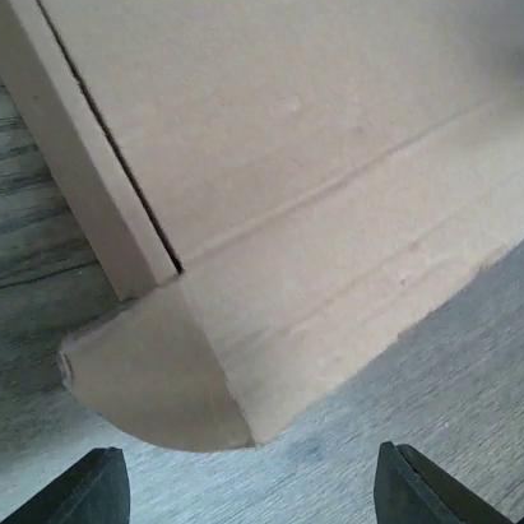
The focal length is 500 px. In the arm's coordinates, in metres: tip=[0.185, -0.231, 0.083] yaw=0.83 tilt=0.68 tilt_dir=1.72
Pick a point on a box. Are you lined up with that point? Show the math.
Box: at (291, 162)
Where the gripper would land, going straight down: (189, 440)
Offset right in the image: about 0.024 m
Offset up in the image: about 0.072 m
Image right, in the arm's axes = (cos(yaw), sin(yaw)) = (cos(0.83), sin(0.83)) = (0.675, 0.738)
Image up, in the arm's axes = (-sin(yaw), cos(yaw)) = (-0.738, 0.675)
Move = offset right * image right + offset up * image up = 0.024 * (0.675, 0.738) + 0.072 * (-0.738, 0.675) = (-0.037, 0.066) m
Target = tip + move = (0.185, -0.231) + (-0.037, 0.066) = (0.148, -0.165) m
Distance to move = sqrt((-0.037)^2 + 0.066^2) = 0.076 m
Lined up (within 0.02 m)? 0.076 >= 0.02, so no
